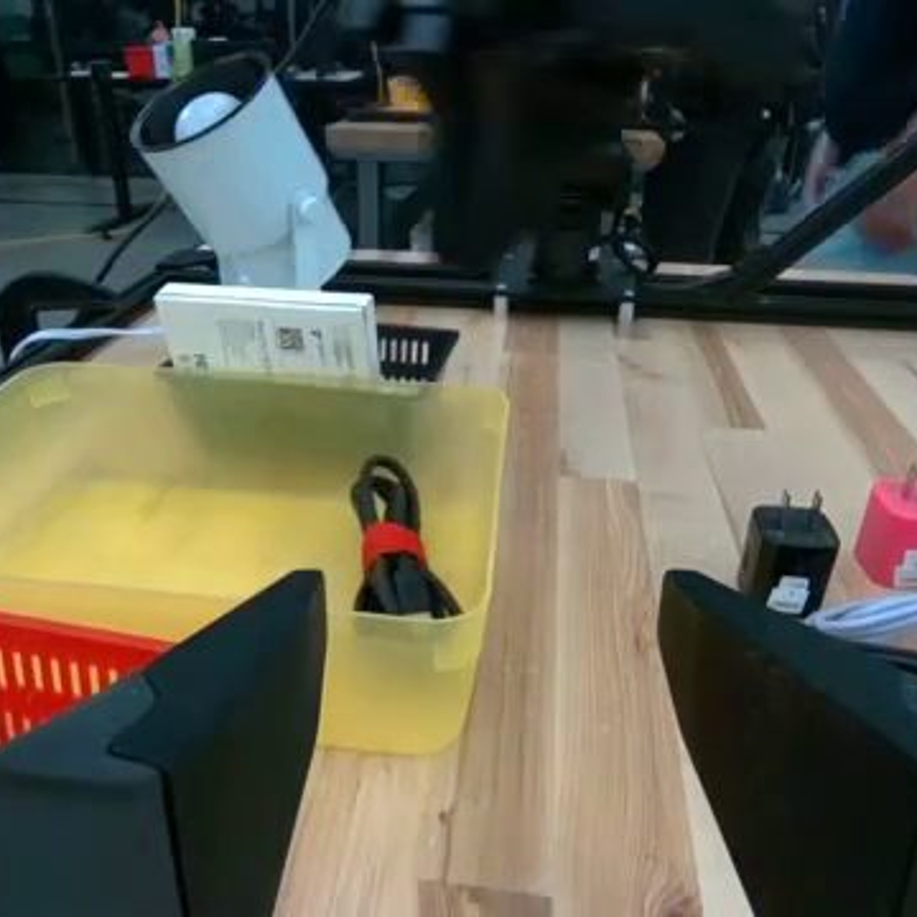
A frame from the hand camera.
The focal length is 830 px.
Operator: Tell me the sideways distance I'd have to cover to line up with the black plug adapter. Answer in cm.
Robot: Right by 14.3 centimetres.
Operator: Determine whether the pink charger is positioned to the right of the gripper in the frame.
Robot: Yes.
